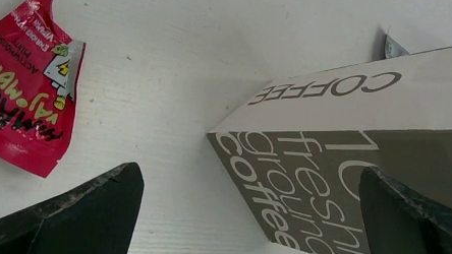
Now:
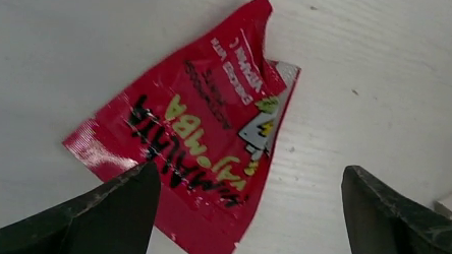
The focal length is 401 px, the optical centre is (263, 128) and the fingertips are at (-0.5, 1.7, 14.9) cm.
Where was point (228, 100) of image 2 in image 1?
[32, 52]
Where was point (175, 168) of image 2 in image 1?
out of view
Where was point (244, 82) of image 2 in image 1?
[41, 37]
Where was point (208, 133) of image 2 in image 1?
[21, 80]
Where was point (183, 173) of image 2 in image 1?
[7, 118]
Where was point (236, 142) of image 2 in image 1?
[43, 80]
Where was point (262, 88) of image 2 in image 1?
[53, 38]
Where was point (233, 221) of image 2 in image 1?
[54, 151]
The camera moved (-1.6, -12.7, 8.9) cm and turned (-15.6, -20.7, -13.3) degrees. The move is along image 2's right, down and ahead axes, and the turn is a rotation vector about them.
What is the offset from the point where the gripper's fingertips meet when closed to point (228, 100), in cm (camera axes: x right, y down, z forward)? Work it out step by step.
Match in image 1: (32, 52)
Lens distortion: small
Without the rotation = (32, 52) rotated by (15.6, 20.7, 13.3) degrees = (218, -89)
Shift in y = -89 - 100 = -189 px
Pixels from centre = -89 - 128 = -217 px
Depth = (focal length · move down - pixels from centre · move ahead) / shift = (401 · (-12.7) - (-217) · 8.9) / (-189) = (-5092.7 - (-1931.3)) / (-189) = -3161.4 / (-189) = 16.7 cm
Right of the camera = (x - centre x) · depth / focal length = (228 - 263) · 16.7 / 401 = -1.5 cm
Down from the camera = (y - centre y) · depth / focal length = (100 - 128) · 16.7 / 401 = -1.2 cm
From the fingertips = (right, down, depth) - fingertips = (-1.5, -1.2, 16.7) - (-0.5, 1.7, 14.9) = (-1.0, -2.9, 1.8) cm
Would closing now pinch that exact spot? no
